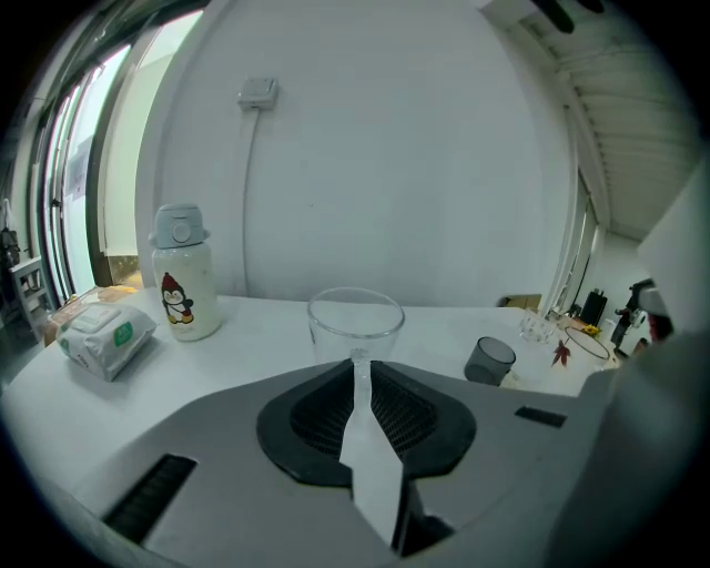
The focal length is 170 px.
The spot at pixel (x=504, y=225) nearer to the lens than the spot at pixel (x=251, y=305)? Format: JSON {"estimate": false}
Say whether the spot at pixel (x=295, y=189) sits closer to the lens than the spot at pixel (x=205, y=340) does. Format: JSON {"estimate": false}
What's the distance from my viewpoint to the spot at pixel (x=245, y=222), in centimetres? No need to be exact. Format: JSON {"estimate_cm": 35}
Depth estimate for the spot at pixel (x=448, y=318), please. (Unit: centimetres) No need to be exact. Format: JSON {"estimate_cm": 34}
Find out if the spot at pixel (x=411, y=350) is farther than 40 centimeters from the camera
Format: JSON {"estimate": false}
Say how far the spot at pixel (x=245, y=222) is from the spot at pixel (x=411, y=350). (Unit: centimetres) No need to be exact. Format: JSON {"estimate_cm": 45}
distance the spot at pixel (x=251, y=305) and the spot at pixel (x=295, y=189)
(Unit: centimetres) No need to be exact. Format: JSON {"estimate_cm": 28}
How far do you reckon the spot at pixel (x=504, y=225) is from the spot at pixel (x=448, y=318), in centimetres? No need to be exact. Format: JSON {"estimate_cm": 54}
